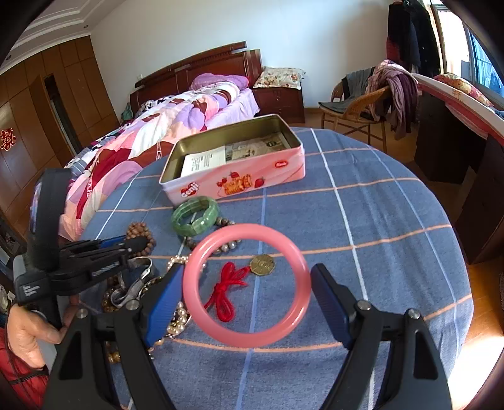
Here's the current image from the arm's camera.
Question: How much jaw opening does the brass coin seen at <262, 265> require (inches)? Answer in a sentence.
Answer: Edge to edge, the brass coin seen at <262, 265> spans 0.9 in.

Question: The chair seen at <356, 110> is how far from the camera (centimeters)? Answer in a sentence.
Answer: The range from the camera to the chair seen at <356, 110> is 82.6 cm.

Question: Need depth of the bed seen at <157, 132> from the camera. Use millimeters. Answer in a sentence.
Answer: The bed seen at <157, 132> sits 810 mm from the camera.

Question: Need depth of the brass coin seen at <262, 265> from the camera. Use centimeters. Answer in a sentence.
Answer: The estimated depth of the brass coin seen at <262, 265> from the camera is 17.5 cm.

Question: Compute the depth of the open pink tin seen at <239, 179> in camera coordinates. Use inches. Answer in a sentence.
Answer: The camera is separated from the open pink tin seen at <239, 179> by 9.6 in.

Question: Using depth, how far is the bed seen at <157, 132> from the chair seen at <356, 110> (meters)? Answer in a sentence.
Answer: distance from the bed seen at <157, 132> to the chair seen at <356, 110> is roughly 1.055 m

